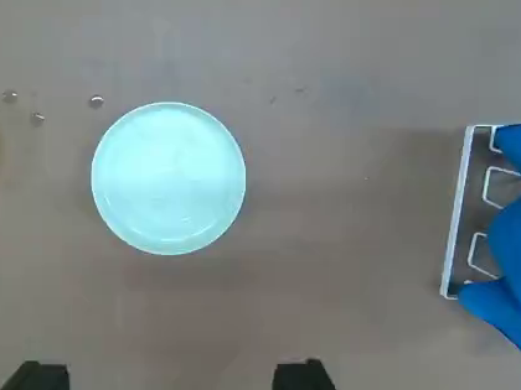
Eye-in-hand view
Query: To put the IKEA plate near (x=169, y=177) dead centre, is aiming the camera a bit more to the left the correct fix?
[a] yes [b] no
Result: a
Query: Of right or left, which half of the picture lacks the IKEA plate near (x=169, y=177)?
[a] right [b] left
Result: a
